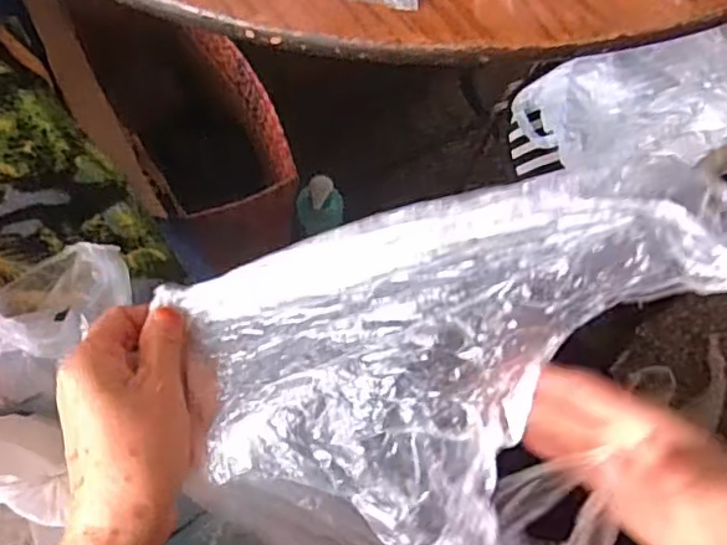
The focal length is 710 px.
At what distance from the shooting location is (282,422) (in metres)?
0.315

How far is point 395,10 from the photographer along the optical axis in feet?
1.264

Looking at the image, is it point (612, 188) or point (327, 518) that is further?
point (327, 518)

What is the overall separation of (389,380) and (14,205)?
464mm

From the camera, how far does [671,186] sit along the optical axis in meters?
0.301

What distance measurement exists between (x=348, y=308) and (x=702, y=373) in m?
0.924

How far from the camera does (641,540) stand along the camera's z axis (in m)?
0.394

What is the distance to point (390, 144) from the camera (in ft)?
4.053

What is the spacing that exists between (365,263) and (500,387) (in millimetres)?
88

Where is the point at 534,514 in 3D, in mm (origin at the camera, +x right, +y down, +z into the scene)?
(92, 133, 388)

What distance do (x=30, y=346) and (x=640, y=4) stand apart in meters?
0.456

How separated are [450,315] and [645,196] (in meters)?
0.095

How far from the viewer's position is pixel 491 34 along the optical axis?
1.280ft

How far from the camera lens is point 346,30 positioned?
379 mm

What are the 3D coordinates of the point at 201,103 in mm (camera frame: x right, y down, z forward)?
(-222, -229, 959)

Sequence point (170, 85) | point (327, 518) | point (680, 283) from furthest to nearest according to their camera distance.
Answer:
point (170, 85), point (327, 518), point (680, 283)

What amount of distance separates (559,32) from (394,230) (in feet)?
0.491

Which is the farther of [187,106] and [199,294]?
[187,106]

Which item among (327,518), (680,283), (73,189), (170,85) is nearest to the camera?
(680,283)

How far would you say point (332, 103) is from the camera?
121.1cm

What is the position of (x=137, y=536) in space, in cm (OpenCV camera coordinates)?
(-10.1, 11.8, 30.3)

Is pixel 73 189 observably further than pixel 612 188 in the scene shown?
Yes

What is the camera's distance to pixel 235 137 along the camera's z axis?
972 mm
